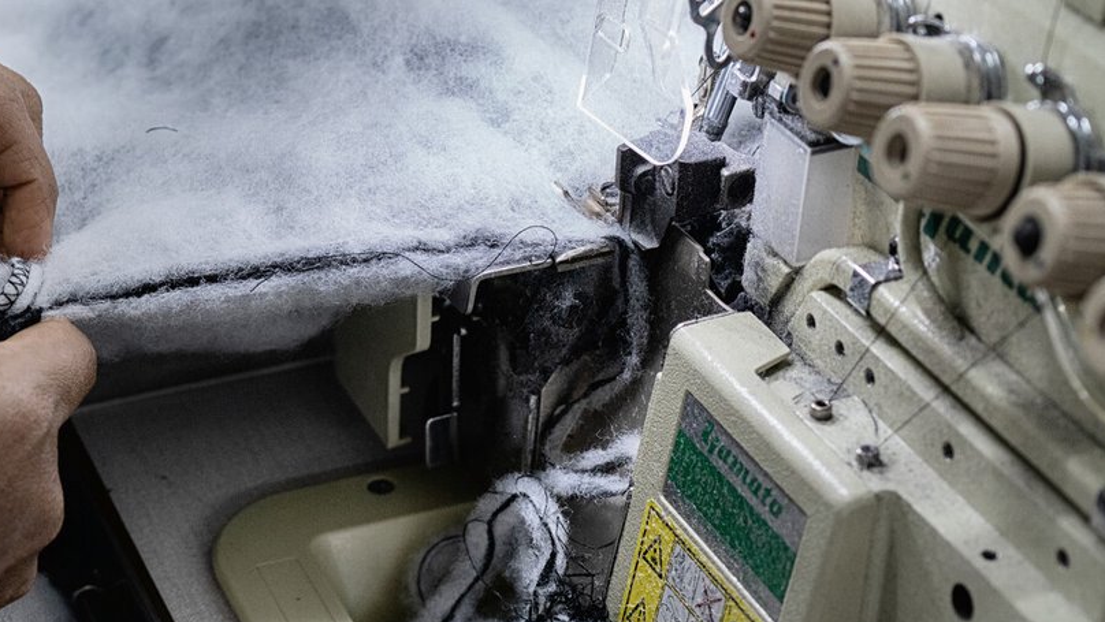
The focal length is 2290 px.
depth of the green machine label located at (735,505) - 553 mm.
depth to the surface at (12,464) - 573 mm.
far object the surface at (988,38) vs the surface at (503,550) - The surface at (503,550).
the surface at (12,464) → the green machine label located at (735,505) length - 178 mm.
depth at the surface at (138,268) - 628 mm.
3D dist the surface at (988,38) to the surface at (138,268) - 232 mm.
